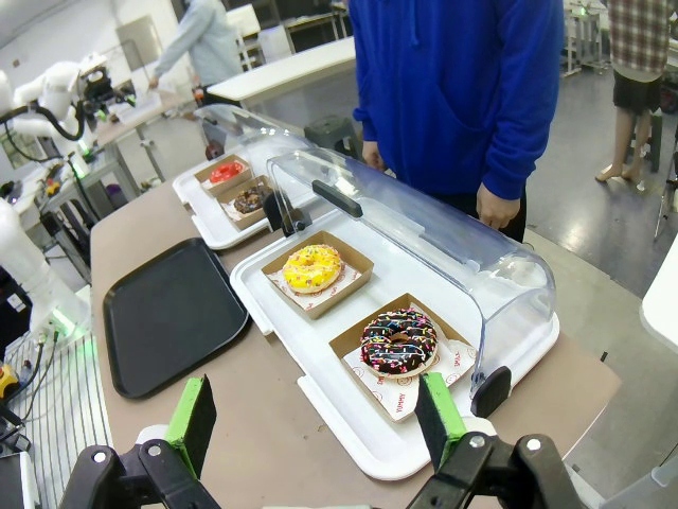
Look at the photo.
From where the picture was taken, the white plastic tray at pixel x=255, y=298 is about 60.5 centimetres away.
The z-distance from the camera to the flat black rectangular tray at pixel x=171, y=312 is 64.2 centimetres.
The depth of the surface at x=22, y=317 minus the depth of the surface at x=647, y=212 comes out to -34.0 centimetres.
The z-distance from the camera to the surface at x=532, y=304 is 35.1 centimetres.
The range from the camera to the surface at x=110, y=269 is 79.6 centimetres.
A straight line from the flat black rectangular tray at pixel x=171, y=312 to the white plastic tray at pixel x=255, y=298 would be 17.6 centimetres long.
